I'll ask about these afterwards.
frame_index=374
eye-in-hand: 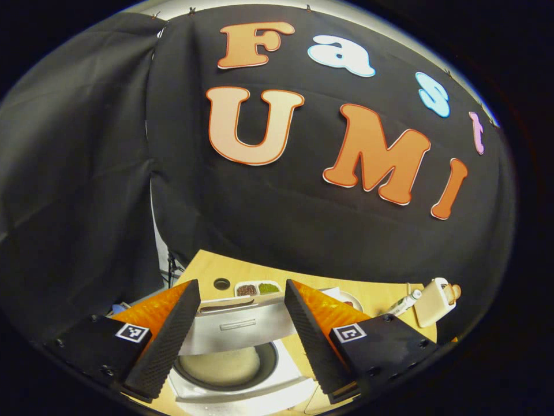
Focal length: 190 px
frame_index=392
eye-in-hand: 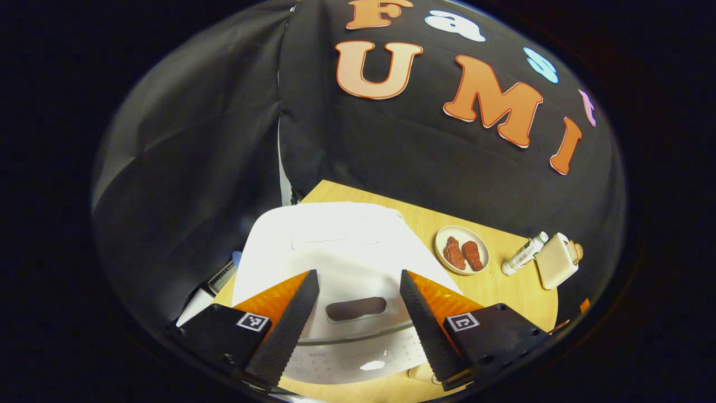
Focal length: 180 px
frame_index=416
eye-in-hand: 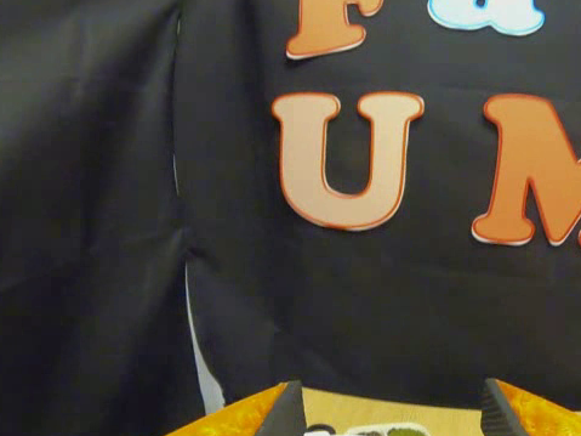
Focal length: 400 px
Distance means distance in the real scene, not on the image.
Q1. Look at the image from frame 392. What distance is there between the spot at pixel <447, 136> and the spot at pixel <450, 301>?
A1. approx 61.2 cm

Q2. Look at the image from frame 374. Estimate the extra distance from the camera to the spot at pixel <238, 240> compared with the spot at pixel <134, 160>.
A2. 23.1 cm, approximately.

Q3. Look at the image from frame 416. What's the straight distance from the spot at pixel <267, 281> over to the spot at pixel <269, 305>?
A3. approx 7.4 cm

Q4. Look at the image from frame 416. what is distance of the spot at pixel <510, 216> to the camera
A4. That's 62.9 cm.

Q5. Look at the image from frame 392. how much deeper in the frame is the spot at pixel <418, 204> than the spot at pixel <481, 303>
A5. About 43.8 cm further away.

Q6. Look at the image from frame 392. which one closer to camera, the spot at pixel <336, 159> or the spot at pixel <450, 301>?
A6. The closer one is the spot at pixel <450, 301>.

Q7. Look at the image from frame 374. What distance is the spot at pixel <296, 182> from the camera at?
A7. It's roughly 61.4 cm from the lens.

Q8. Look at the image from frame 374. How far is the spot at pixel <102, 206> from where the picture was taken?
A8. The depth is 43.1 cm.

